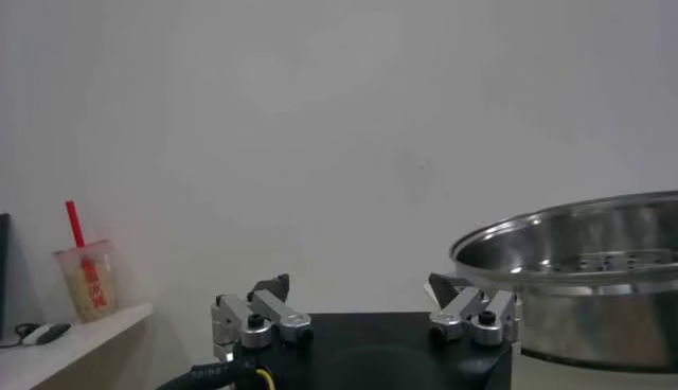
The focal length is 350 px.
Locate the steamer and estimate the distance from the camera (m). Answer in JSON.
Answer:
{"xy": [593, 276], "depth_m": 0.245}

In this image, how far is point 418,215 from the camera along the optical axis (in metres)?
0.66

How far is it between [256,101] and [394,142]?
0.27 m

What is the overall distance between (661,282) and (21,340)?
86.6 centimetres

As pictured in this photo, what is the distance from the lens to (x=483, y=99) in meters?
0.64

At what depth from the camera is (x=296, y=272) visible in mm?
679

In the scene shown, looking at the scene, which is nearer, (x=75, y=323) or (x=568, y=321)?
(x=568, y=321)

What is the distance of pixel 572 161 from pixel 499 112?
162mm

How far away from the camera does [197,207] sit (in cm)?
68.4

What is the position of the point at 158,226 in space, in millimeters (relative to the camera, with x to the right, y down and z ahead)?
(-368, 56, 691)

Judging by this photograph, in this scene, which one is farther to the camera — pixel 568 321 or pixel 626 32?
pixel 626 32

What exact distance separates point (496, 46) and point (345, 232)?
442 mm

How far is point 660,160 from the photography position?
2.055 ft

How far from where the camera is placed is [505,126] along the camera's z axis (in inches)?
25.22

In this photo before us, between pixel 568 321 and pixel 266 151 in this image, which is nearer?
pixel 568 321

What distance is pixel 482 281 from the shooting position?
314mm

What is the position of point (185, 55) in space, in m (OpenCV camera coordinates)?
(-0.302, -0.275, 0.667)

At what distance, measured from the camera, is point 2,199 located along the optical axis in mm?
711
